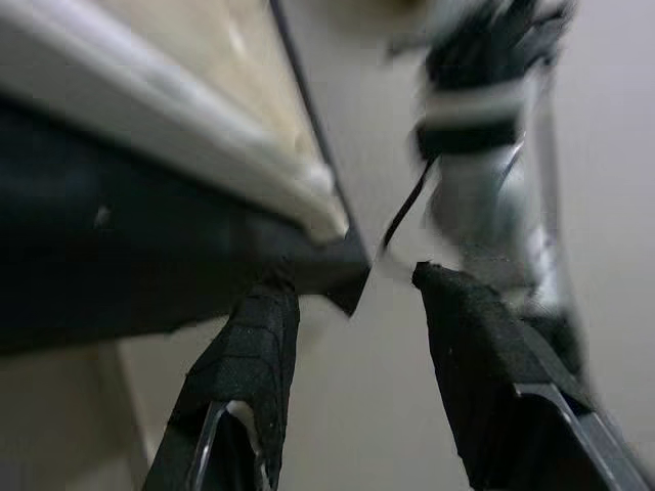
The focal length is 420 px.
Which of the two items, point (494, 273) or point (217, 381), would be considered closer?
point (217, 381)

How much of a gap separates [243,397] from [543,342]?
0.051 m

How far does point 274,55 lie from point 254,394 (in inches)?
19.65

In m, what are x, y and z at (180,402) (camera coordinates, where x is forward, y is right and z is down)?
(0.063, -0.023, 0.024)

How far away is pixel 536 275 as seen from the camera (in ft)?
0.997

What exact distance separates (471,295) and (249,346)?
4.2cm

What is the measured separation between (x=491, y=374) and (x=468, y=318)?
0.039ft

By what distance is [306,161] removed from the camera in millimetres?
377

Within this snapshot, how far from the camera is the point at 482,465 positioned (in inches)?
2.70

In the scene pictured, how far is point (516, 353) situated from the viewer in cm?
6.6

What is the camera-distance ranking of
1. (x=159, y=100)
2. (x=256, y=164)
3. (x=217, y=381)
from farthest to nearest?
(x=256, y=164)
(x=159, y=100)
(x=217, y=381)

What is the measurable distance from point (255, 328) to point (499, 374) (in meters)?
0.041

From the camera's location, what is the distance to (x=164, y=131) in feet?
0.676

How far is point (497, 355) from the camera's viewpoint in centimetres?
6.6

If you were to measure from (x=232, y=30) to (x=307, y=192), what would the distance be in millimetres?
165

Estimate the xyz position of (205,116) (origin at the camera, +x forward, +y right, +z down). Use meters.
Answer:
(0.226, -0.069, -0.070)

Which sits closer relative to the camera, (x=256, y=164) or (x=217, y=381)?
(x=217, y=381)

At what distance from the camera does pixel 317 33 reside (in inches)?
33.50

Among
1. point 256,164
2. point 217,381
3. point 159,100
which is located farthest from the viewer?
point 256,164

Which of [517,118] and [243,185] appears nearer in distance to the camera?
[517,118]

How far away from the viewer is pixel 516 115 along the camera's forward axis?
22.3cm

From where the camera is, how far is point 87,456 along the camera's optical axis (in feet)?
2.973

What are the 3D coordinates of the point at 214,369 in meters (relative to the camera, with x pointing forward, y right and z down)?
(0.065, -0.018, 0.020)
